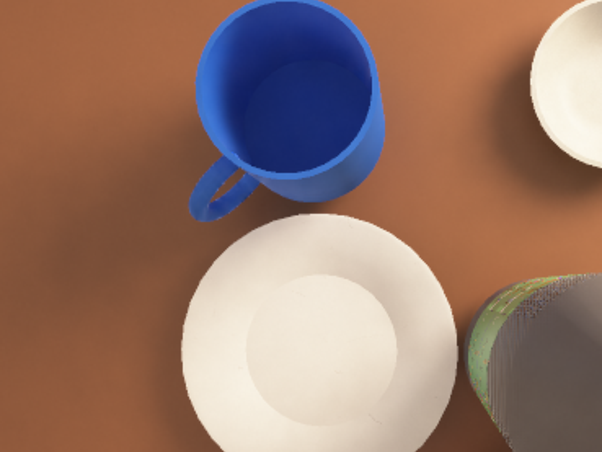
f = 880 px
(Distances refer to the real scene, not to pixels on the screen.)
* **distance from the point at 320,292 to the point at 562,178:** 6.2 inches.
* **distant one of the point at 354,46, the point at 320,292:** The point at 320,292.
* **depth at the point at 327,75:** 20.7 inches.
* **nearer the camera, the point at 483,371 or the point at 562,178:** The point at 483,371.
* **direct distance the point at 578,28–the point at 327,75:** 5.8 inches.
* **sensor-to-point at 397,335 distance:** 20.0 inches.
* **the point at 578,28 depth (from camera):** 19.7 inches.
